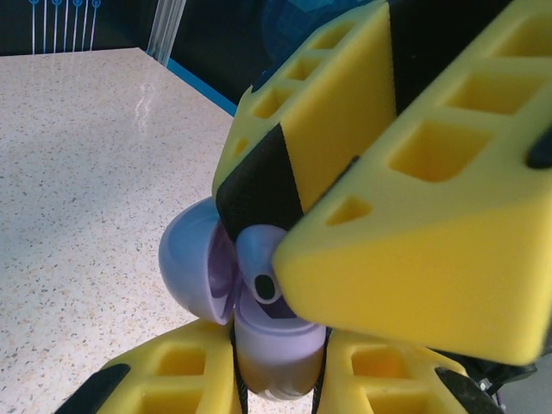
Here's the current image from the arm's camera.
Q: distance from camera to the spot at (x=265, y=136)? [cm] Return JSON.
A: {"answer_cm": 7}
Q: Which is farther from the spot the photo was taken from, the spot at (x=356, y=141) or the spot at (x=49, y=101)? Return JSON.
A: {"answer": "spot at (x=49, y=101)"}
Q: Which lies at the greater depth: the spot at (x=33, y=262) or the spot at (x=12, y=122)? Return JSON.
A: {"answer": "spot at (x=12, y=122)"}
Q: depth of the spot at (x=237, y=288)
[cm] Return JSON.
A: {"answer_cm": 7}
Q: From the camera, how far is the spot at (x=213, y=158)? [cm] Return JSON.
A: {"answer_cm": 57}
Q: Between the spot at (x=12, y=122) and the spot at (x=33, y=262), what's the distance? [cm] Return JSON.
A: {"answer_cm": 22}
